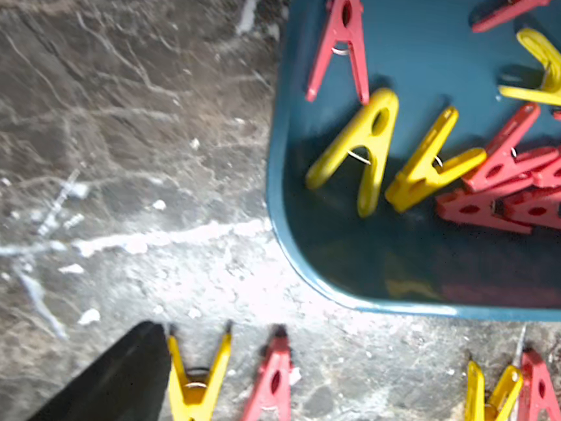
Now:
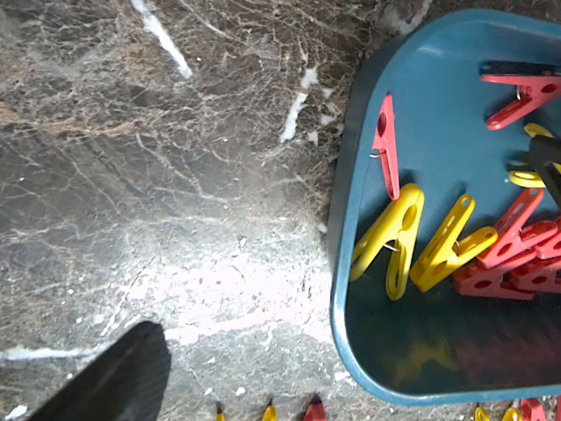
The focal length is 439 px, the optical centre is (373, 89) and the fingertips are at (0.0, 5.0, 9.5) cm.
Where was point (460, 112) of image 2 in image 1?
[441, 13]
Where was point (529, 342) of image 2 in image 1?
[520, 270]
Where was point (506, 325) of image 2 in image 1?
[498, 257]
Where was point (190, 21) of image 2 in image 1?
out of view
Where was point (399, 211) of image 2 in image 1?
[368, 114]
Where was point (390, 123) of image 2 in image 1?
[356, 14]
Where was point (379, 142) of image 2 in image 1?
[344, 33]
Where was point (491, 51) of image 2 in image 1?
out of view
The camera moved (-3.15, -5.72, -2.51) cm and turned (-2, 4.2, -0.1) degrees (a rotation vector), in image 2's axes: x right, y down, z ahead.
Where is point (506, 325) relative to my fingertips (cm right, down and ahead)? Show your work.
Match in image 1: (498, 257)
Lens distortion: small
With the camera's turn undone = (498, 257) rotated by (2, -4.2, 0.1) degrees = (462, 237)
Shift in y = 237 - 325 = -88 px
Pixels from centre = 237 - 89 = 148 px
Depth = (focal length * move down - pixels from centre * move ahead) / shift = (439 * (-5.72) - 148 * (-2.51)) / (-88) = (-2511.08 - (-371.48)) / (-88) = -2139.6 / (-88) = 24.3 cm
Right of the camera ≈ 7.4 cm
Down from the camera ≈ 12.3 cm
Offset = (right, down, depth) - fingertips = (7.4, 12.3, 24.3) - (0.0, 5.0, 9.5) = (7.4, 7.3, 14.8) cm
Would the fingertips close on that exact spot? no
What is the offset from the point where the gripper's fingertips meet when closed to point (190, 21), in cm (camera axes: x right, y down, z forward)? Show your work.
Match in image 1: out of view, so can't triangulate
Depth ≈ 20.5 cm
Right of the camera ≈ -8.6 cm
Down from the camera ≈ -3.0 cm
Offset = (right, down, depth) - fingertips = (-8.6, -3.0, 20.5) - (0.0, 5.0, 9.5) = (-8.6, -8.0, 11.0) cm
Would the fingertips close on that exact spot? no
